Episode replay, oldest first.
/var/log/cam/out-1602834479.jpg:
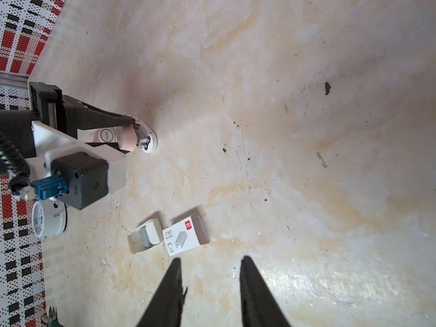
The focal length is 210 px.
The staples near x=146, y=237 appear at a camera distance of 30 cm.
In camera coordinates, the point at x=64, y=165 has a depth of 14 cm.
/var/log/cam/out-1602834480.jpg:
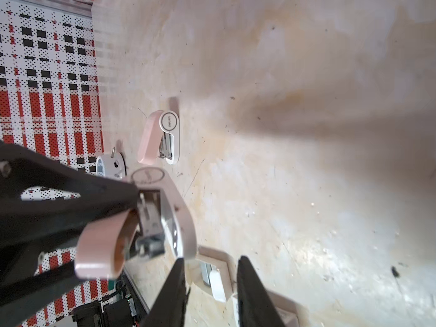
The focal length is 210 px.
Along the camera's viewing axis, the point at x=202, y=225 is 25 cm out.
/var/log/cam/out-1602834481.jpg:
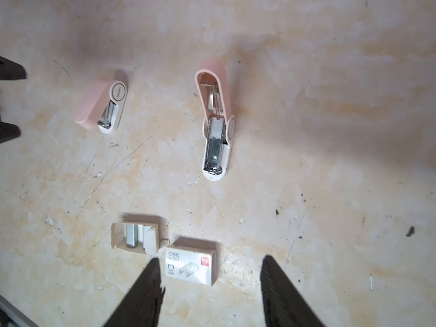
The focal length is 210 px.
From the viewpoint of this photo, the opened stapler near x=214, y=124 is 21 cm away.
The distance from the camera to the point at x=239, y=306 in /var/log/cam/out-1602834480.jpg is 9 cm.
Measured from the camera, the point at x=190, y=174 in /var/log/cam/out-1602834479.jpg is 25 cm away.
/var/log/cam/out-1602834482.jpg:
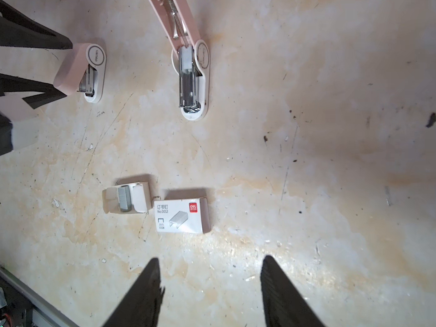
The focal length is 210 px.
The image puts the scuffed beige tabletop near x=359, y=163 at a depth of 15 cm.
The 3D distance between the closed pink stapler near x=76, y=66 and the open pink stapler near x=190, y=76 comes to 15 cm.
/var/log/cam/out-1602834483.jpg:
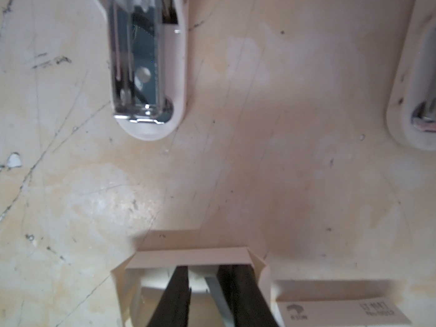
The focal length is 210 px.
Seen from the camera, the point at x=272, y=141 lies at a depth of 9 cm.
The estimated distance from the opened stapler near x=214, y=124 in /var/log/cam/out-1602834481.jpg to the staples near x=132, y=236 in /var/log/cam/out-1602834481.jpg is 17 cm.
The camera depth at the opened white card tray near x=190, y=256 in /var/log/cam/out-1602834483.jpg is 10 cm.
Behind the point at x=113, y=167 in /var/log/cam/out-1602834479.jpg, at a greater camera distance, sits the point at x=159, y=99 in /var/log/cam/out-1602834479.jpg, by 12 cm.
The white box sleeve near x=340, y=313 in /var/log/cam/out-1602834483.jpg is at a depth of 10 cm.
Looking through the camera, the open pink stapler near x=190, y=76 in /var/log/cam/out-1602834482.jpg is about 19 cm away.
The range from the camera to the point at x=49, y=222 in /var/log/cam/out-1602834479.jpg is 46 cm.
